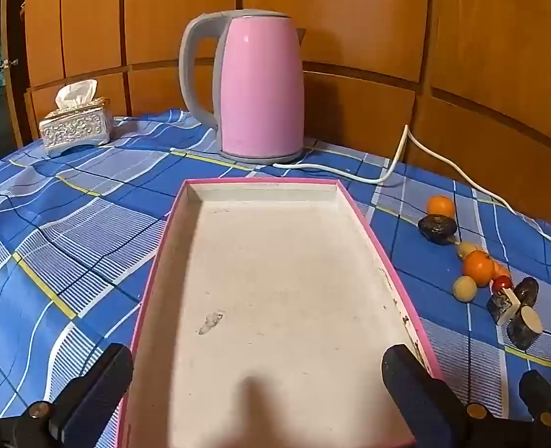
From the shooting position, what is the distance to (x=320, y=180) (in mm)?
364

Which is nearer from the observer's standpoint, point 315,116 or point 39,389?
point 39,389

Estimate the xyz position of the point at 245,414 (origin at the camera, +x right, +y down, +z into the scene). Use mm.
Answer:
(-17, 113, 152)

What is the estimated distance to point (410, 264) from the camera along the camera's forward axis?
0.957 ft

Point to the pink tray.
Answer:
(284,307)

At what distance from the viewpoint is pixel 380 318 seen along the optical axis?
0.222 meters

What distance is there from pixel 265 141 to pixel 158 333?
0.333 meters

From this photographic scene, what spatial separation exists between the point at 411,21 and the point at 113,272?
595 millimetres

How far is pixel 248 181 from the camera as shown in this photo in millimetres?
354

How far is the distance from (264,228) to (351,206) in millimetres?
97

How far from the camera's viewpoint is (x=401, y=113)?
0.510 meters

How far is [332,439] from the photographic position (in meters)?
0.141

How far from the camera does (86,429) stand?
5.7 cm

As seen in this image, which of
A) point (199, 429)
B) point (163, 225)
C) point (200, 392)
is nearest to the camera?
point (199, 429)

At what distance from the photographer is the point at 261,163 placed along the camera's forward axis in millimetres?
457

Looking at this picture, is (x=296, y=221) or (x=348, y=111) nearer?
(x=296, y=221)

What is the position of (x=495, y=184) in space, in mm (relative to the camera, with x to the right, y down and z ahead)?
(438, -91, 478)

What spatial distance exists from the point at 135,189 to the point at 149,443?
1.140 feet
